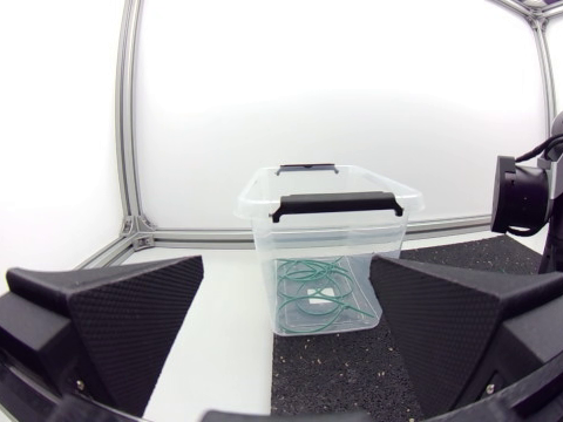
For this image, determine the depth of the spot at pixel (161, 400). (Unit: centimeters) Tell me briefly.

About 20.4 centimeters from the camera.

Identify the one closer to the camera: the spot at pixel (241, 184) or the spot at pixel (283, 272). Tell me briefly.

The spot at pixel (283, 272).

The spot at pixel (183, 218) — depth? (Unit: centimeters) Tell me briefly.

About 64.8 centimeters.

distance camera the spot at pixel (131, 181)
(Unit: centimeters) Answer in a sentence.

It's roughly 58.5 centimeters from the lens.

